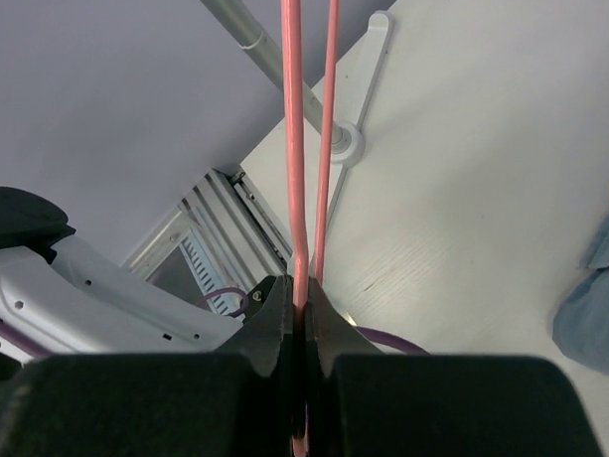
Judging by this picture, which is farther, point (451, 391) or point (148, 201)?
point (148, 201)

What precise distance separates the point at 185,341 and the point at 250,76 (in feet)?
1.21

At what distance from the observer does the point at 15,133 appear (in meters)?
0.41

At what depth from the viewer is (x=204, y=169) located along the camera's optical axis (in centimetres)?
64.0

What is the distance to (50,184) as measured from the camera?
489 mm

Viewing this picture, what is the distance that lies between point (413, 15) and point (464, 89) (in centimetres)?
13.9

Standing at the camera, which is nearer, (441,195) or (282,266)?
(441,195)

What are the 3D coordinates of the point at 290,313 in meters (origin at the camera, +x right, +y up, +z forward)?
(-0.004, -0.023, 0.105)

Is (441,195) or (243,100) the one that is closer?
(441,195)

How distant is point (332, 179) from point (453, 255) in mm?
182

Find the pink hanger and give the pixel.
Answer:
[293,138]

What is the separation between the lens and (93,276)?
34.6 cm

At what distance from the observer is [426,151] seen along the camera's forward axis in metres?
0.49

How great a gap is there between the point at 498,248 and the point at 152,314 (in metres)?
0.37

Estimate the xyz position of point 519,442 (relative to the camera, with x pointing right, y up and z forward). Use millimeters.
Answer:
(17, -17, 30)

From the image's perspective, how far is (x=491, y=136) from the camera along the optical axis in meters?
0.46

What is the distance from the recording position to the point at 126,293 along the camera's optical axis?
35.7cm

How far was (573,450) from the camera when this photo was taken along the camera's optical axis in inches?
1.15
